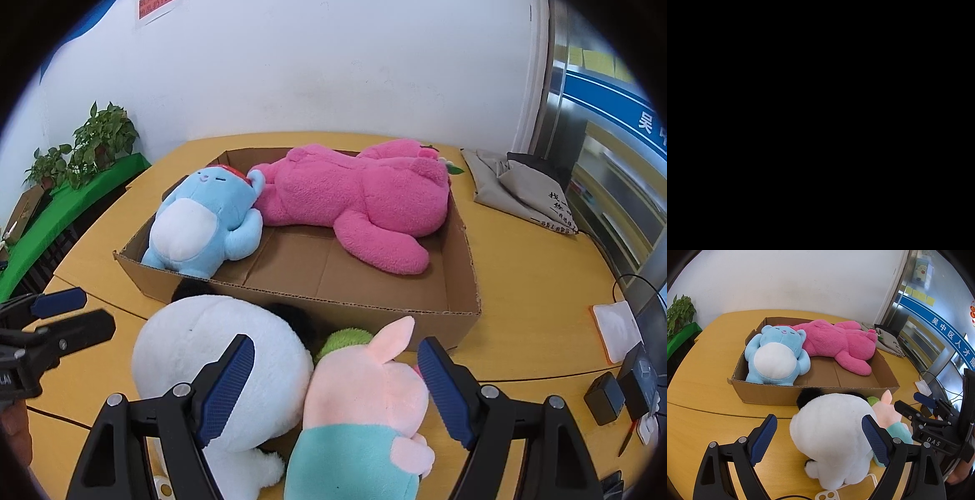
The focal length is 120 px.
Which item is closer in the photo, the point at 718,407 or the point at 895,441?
the point at 895,441

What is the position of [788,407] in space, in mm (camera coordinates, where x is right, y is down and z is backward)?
(-77, 66, -292)

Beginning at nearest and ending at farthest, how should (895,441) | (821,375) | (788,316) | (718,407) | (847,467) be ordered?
1. (895,441)
2. (847,467)
3. (718,407)
4. (821,375)
5. (788,316)

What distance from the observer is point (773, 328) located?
0.894 feet

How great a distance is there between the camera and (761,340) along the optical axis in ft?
0.862

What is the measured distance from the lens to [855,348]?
41.0cm

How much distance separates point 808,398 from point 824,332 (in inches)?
9.74

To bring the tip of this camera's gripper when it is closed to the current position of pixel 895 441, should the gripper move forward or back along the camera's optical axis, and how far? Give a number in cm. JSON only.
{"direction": "back", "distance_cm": 6.3}

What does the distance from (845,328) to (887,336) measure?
47.2cm

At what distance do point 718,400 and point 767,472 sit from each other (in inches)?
9.03

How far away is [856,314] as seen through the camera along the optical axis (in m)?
0.840

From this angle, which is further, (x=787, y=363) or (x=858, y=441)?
(x=787, y=363)

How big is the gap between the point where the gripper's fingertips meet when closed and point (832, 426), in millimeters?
49

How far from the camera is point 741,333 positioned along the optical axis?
455 mm

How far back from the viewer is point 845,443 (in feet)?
0.497

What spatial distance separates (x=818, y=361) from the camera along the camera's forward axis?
42.9 cm

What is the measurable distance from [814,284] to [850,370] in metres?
0.673

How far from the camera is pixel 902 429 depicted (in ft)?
0.662

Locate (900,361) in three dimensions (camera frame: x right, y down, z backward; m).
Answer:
(0.537, -0.134, -0.655)

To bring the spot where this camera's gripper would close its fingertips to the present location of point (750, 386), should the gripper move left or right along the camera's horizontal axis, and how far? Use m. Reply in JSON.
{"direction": "left", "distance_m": 0.137}

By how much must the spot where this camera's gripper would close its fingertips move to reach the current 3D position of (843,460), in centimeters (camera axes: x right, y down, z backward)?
(3.6, 8.3, -1.7)

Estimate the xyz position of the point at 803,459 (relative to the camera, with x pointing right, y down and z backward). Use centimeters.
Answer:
(-3.6, 17.3, -22.2)

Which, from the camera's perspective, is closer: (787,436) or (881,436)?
(881,436)

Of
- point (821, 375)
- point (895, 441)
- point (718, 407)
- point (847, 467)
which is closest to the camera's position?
point (895, 441)

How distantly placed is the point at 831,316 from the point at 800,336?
0.646 m

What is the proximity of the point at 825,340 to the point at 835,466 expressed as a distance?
0.357 meters

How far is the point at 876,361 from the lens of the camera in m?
0.433
